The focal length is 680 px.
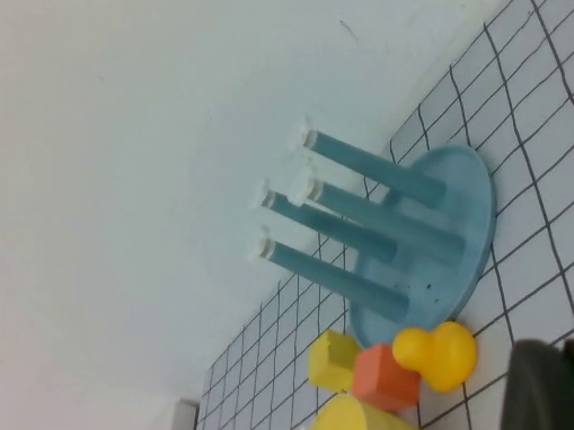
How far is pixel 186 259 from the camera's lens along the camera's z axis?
65.5 centimetres

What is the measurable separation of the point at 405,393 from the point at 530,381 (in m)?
0.324

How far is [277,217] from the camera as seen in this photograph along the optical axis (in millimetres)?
624

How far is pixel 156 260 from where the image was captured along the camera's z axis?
654 mm

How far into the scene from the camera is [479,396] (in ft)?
1.220

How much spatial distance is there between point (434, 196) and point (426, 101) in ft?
0.363

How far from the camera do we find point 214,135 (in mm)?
570

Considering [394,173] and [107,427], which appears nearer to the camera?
[394,173]

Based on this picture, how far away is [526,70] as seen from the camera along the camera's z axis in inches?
17.47

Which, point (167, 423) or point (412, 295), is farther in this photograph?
point (167, 423)

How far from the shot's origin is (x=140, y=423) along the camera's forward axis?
31.96 inches

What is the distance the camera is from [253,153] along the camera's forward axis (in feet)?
1.913

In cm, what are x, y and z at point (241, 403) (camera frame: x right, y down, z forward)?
(-4.2, 17.7, 64.4)

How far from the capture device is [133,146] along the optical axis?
573mm

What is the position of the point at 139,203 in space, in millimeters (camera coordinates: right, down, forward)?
(-133, -11, 611)

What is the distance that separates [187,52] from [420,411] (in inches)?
12.18

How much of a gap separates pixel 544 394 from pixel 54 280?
0.626 meters

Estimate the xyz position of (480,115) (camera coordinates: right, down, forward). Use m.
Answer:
(0.133, -0.069, 0.470)

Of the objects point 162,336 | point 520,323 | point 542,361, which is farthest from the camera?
point 162,336

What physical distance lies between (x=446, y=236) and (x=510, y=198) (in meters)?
0.045

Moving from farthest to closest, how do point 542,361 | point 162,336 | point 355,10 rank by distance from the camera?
point 162,336, point 355,10, point 542,361

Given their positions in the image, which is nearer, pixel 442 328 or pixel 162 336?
pixel 442 328

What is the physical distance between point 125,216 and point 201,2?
0.707 ft
